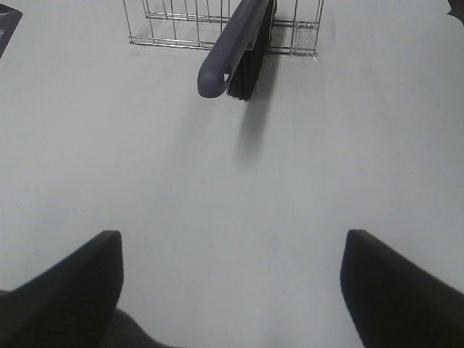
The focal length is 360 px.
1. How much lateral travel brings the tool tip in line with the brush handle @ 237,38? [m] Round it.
Right by 0.01 metres.
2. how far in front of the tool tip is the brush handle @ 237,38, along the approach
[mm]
287 millimetres.
